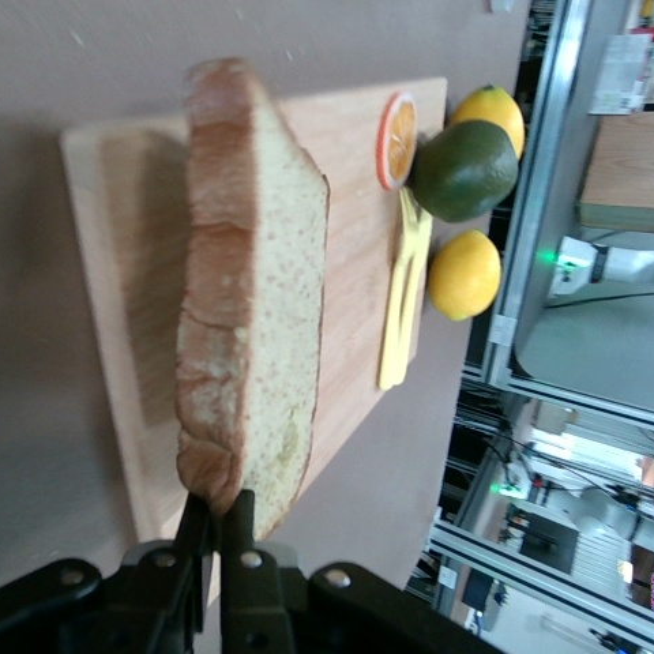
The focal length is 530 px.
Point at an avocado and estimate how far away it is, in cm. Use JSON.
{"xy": [465, 169], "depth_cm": 33.0}
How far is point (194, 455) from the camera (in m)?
0.149
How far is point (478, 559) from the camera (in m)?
0.919
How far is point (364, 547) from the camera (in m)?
0.564
